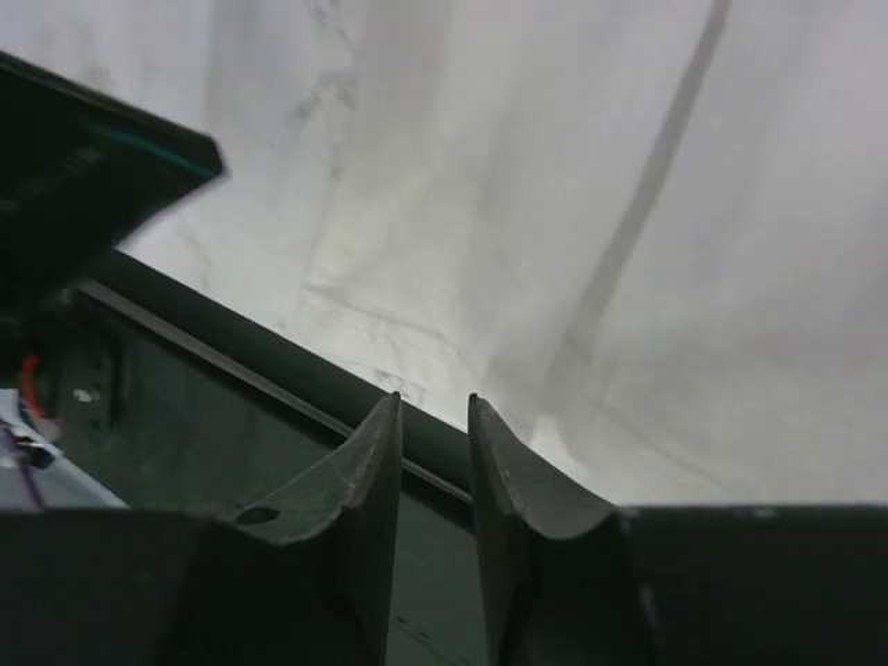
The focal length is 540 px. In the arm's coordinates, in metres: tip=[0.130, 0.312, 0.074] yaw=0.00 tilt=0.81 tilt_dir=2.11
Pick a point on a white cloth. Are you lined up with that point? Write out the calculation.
White cloth: at (600, 215)
Where the gripper would land if lowered straight down: (510, 363)
Offset right in the picture ~ 0.031 m
Offset up in the picture ~ 0.052 m
Picture right, in the arm's axes = (cos(yaw), sin(yaw)) = (cos(0.00), sin(0.00)) = (1.000, 0.000)
Picture up, in the arm's axes = (-sin(yaw), cos(yaw)) = (0.000, 1.000)
Move = offset right * picture right + offset up * picture up = 0.031 * (1.000, 0.000) + 0.052 * (0.000, 1.000) = (0.031, 0.052) m
Target = tip + move = (0.130, 0.312) + (0.031, 0.052) = (0.161, 0.364) m
Distance to move = sqrt(0.031**2 + 0.052**2) = 0.061 m
Lined up (within 0.02 m)? 0.061 >= 0.02, so no
